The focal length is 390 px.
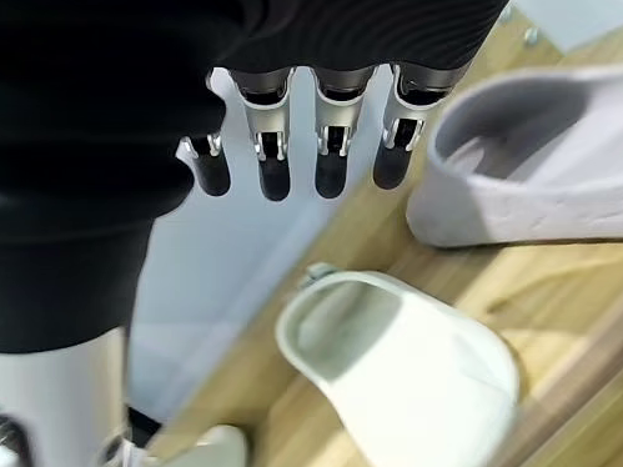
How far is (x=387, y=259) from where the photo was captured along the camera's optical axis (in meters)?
0.44

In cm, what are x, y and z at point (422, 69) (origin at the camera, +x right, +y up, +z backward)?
(2.7, 4.0, -10.0)

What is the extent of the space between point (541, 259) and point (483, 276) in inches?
1.40

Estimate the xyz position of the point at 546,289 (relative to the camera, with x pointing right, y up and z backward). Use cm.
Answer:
(12.2, -2.9, -20.6)

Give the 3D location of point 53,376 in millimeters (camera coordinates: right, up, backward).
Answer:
(-43, -24, -65)

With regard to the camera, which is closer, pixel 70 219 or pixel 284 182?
pixel 70 219

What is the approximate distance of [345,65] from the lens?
81 mm

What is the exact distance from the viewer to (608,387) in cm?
17.2

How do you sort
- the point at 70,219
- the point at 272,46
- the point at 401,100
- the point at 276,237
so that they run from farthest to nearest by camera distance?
the point at 276,237 > the point at 401,100 > the point at 272,46 > the point at 70,219

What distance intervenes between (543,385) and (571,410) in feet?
0.05

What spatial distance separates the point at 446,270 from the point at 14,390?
27.0cm

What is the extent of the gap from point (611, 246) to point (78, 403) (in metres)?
0.23

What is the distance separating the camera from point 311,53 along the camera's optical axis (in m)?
0.08

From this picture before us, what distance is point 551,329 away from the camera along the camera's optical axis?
18.9 cm

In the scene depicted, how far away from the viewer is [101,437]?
0.08m

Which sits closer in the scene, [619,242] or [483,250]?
[619,242]

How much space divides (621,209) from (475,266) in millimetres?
95

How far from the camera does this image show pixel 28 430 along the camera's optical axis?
2.64 inches

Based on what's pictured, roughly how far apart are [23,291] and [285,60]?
6.0 cm

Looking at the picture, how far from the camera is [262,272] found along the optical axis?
514 millimetres

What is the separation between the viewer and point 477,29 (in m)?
0.08

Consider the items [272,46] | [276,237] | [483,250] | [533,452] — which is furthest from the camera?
[276,237]

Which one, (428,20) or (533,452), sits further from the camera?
(533,452)
